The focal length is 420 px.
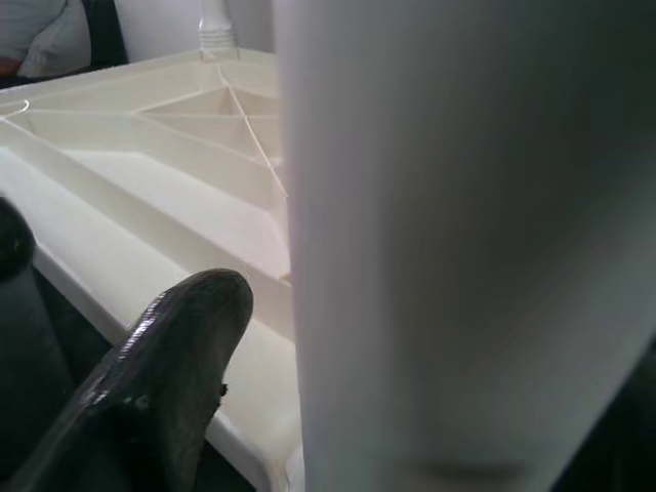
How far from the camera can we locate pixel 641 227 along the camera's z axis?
0.301 feet

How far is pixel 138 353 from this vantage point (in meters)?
0.065

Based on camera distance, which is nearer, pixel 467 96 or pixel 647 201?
pixel 467 96

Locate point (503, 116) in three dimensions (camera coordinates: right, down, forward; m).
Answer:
(0.028, -0.020, 0.066)

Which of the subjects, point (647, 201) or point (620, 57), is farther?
point (647, 201)

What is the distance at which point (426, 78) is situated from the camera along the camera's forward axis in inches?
2.37

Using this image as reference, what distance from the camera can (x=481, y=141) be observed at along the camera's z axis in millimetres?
71

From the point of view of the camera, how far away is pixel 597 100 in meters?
0.060

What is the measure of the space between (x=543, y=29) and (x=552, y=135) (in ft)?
0.068

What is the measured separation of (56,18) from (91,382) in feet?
4.052

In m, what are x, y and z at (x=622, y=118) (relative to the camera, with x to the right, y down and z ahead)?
(0.047, -0.020, 0.066)

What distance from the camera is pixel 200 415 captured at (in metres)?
0.071

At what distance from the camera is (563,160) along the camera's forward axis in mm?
72

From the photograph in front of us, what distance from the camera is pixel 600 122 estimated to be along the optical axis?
2.65 inches

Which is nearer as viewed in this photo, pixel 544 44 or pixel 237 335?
pixel 544 44

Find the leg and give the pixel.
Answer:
(461, 236)
